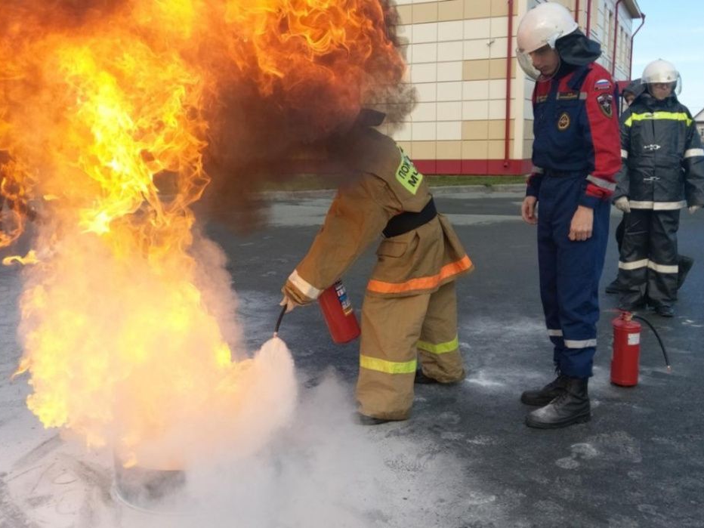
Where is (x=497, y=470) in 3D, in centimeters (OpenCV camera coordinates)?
(66, 94, 305)

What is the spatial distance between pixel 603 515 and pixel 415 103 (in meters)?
1.95

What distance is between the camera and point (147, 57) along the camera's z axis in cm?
245

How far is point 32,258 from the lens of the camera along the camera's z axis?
9.95 ft

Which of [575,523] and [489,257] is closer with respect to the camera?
[575,523]

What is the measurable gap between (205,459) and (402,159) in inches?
69.2

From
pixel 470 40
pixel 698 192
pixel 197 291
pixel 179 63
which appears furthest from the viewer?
pixel 470 40

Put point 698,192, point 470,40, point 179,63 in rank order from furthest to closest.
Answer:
point 470,40
point 698,192
point 179,63

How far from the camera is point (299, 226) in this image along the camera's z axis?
10923mm

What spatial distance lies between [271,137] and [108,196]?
74 centimetres

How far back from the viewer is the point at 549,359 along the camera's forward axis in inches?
179

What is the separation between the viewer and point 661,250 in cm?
574

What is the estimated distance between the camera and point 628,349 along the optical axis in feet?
13.0

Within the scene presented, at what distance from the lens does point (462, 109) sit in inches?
748

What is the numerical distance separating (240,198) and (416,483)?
1.49m

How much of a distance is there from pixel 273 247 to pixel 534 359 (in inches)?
200

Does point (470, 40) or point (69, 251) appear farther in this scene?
point (470, 40)

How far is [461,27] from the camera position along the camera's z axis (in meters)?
18.5

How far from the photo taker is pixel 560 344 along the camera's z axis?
3.89 metres

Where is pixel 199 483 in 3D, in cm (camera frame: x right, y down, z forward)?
(-63, 90, 273)

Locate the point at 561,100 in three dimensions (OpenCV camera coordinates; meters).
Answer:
(1.10, -0.86, 3.53)

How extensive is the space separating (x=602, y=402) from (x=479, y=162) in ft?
52.5
